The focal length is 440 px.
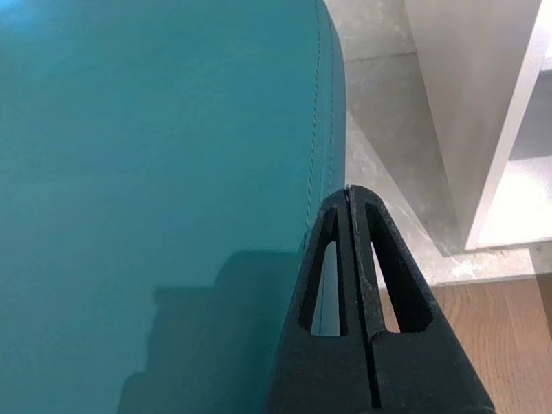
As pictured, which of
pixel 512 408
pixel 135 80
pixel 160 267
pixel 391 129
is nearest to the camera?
pixel 160 267

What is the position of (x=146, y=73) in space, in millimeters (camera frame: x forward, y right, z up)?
(250, -70, 73)

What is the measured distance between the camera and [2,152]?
0.801ft

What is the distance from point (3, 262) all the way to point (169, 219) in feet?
0.261

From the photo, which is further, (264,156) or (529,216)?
(529,216)

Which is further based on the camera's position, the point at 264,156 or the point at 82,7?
the point at 82,7

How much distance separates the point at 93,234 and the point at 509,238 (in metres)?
0.599

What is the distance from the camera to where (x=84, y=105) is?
0.812 feet

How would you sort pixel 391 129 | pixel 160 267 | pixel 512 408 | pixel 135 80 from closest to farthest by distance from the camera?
1. pixel 160 267
2. pixel 135 80
3. pixel 512 408
4. pixel 391 129

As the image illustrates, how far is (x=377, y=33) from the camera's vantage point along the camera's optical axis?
3.694ft

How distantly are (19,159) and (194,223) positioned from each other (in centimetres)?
10.8

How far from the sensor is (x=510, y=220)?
2.061ft

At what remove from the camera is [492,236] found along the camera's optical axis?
624mm

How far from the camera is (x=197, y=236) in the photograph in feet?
0.639

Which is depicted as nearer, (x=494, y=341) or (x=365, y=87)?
(x=494, y=341)

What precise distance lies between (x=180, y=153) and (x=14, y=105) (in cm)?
11.2

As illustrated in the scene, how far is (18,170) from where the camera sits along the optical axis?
0.236 m

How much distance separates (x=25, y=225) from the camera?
0.219m

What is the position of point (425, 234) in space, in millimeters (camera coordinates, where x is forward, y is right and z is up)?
(798, 277, -50)

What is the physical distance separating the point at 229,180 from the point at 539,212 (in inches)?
23.38

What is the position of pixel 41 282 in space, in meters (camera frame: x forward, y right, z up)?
(0.201, -0.102, -0.033)

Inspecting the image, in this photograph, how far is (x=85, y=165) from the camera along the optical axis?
0.228 metres
